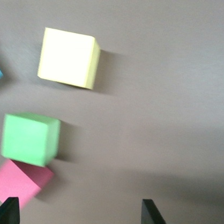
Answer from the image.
How far above or below the gripper's pointing line is the yellow block at column 68, row 58 in the wrist camera image, in cm?
=> up by 14.2
Say the move that gets the fingers lined up with the green block at column 30, row 138. Report lengths in cm.
=> left by 7.4, then up by 4.2
What's the forward offset of the green block at column 30, row 138 from the fingertips along the tool axis, in cm? Digits only.
=> 11.7
how far the crimson block at column 17, row 182 from gripper fingers
Report lengths in cm. Digits only.
=> 16.1
After going 6 cm forward, am I still short of the yellow block at column 68, row 58?
=> Yes
Which way is the yellow block at column 68, row 58 from the fingertips, left or right, and how far, in cm?
=> left by 2.1
